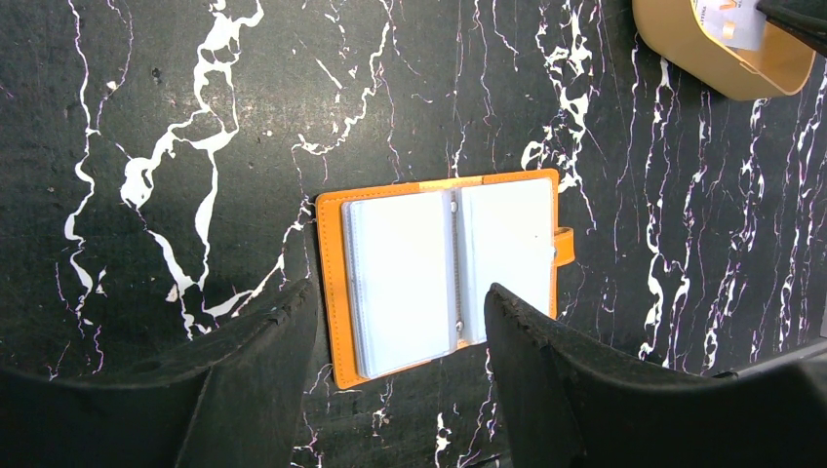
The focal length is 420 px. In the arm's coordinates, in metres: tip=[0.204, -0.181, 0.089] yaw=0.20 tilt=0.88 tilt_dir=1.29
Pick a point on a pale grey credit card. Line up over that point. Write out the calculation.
Pale grey credit card: at (733, 21)
Going straight down, the gripper lands at: (332, 258)
Error right in the picture ~ 0.284 m
Error up in the picture ~ 0.151 m
Picture right, in the arm's axes = (cos(yaw), sin(yaw)) = (cos(0.20), sin(0.20)) = (0.980, 0.199)
Picture up, in the arm's axes = (-sin(yaw), cos(yaw)) = (-0.199, 0.980)
Move = error right * picture right + error up * picture up = 0.284 * (0.980, 0.199) + 0.151 * (-0.199, 0.980) = (0.248, 0.204) m
New position = tip + move = (0.204, -0.181) + (0.248, 0.204) = (0.452, 0.023) m
Distance to move = sqrt(0.248**2 + 0.204**2) = 0.321 m
Lined up to begin with (within 0.02 m)? 0.321 >= 0.02, so no
